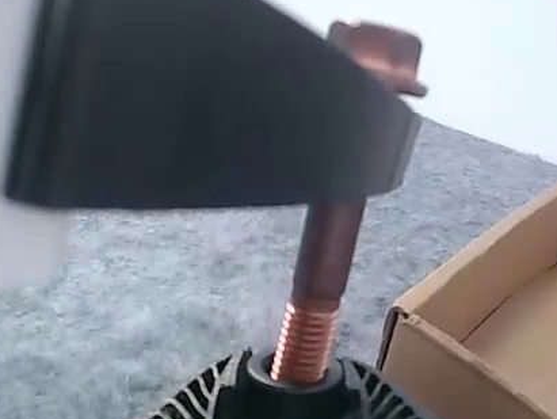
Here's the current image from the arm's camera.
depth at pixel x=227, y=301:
23.3 cm.
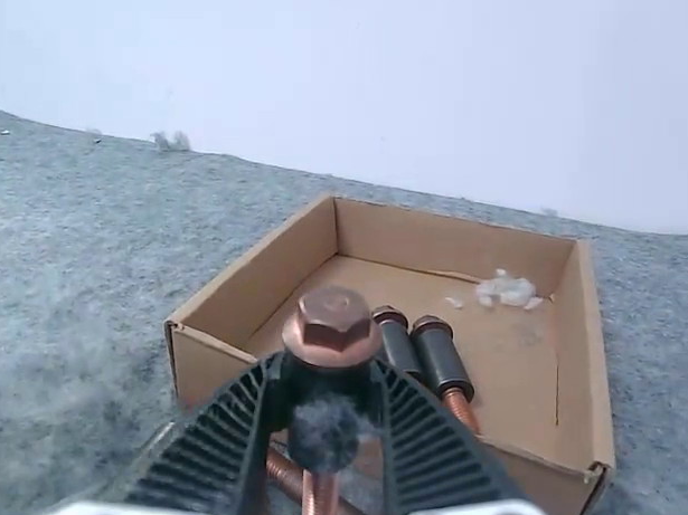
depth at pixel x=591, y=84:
33.6 cm.
